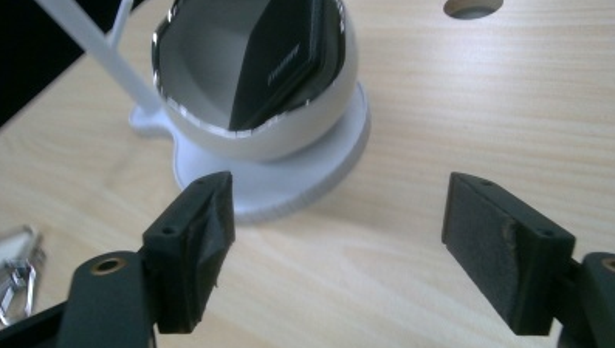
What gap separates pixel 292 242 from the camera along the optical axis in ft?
0.731

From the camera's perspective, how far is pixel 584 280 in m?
0.062

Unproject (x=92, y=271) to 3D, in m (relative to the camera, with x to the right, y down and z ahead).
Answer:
(-0.040, 0.018, 0.063)

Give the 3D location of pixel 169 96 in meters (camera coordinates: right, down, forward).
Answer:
(-0.085, -0.048, 0.206)

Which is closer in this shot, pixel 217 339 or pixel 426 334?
pixel 426 334

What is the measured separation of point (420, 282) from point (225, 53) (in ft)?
0.581

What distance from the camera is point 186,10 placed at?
0.723ft

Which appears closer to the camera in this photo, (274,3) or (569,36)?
(274,3)

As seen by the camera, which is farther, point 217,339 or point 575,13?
point 575,13

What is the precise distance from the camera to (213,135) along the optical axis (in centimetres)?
19.9

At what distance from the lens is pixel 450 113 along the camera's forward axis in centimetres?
24.5

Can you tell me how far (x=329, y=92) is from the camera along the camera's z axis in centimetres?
19.3

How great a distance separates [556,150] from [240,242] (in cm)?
21.1

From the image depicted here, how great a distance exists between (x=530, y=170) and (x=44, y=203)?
16.39 inches

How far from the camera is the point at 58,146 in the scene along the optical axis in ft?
1.259

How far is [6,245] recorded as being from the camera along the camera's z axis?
29.5 centimetres

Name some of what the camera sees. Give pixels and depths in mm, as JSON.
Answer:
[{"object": "tilted black wallet", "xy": [285, 54], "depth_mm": 176}, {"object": "metal clasp", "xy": [10, 290], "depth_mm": 267}, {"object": "white bowl-shaped stand", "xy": [267, 130], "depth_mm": 193}, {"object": "pale wooden counter", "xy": [476, 124], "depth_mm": 233}]

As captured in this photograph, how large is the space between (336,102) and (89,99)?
0.373 meters
